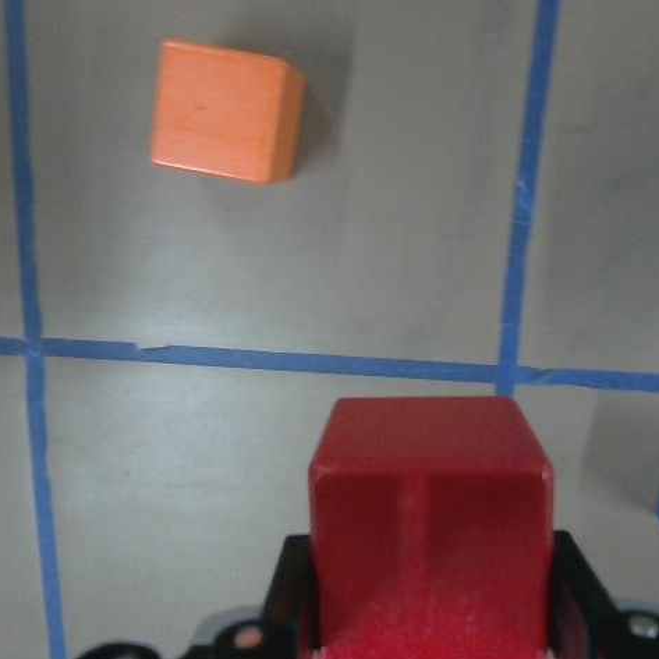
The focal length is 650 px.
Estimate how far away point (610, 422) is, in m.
0.334
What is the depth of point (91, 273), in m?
0.328
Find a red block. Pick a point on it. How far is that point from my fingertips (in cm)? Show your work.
Where the fingertips would meet: pixel (425, 567), depth ≈ 16.0 cm
Red block: pixel (432, 486), depth ≈ 13.3 cm
Ahead = object depth - fingertip depth = 13.3 - 16.0 = -2.7 cm
Right of the fingertips ≈ 0.0 cm
Down from the fingertips ≈ -2.6 cm
Distance = √(ahead² + right² + down²) = √((-2.7)² + 0.0² + (-2.6)²) = 3.7 cm
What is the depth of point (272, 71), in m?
0.255
